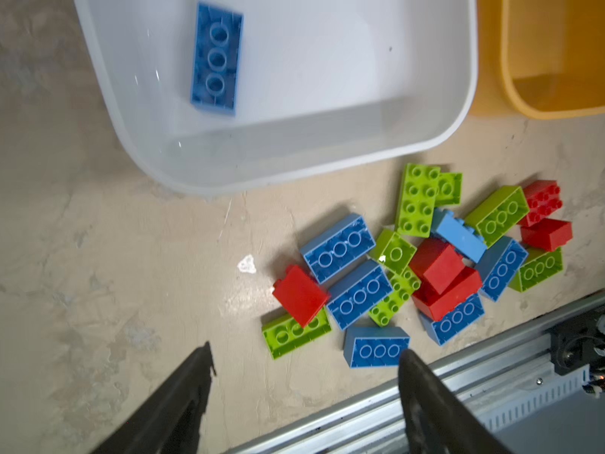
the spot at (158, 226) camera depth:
22 cm.
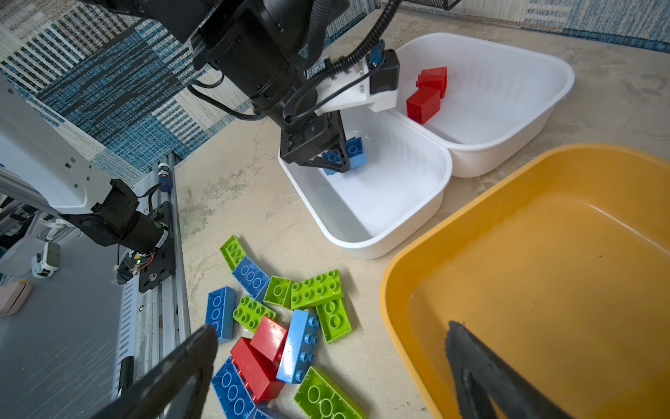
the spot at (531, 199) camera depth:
25 cm.
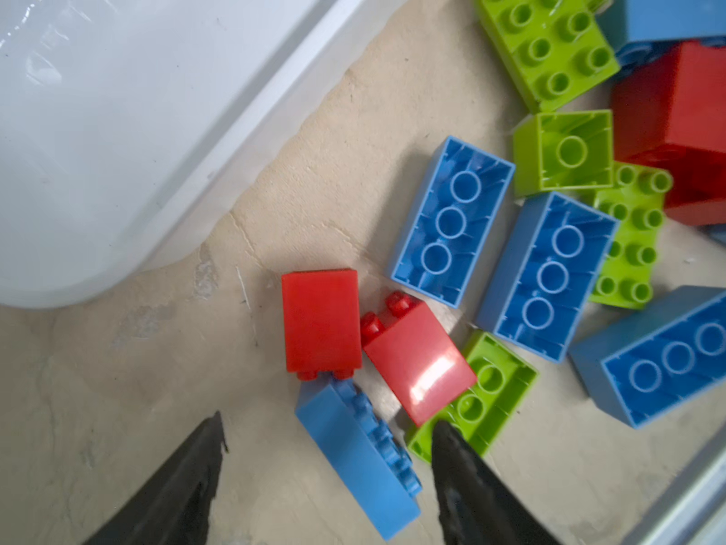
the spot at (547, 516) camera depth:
17 cm.
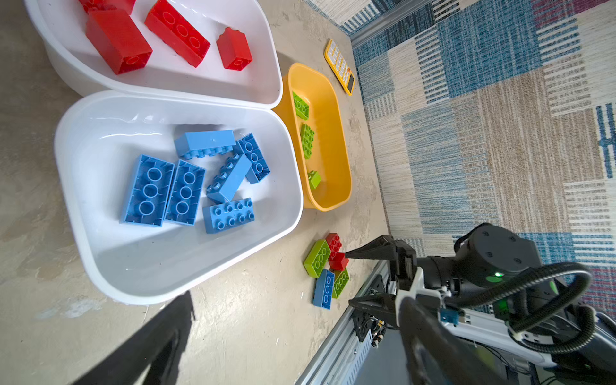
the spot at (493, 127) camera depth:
61 cm.
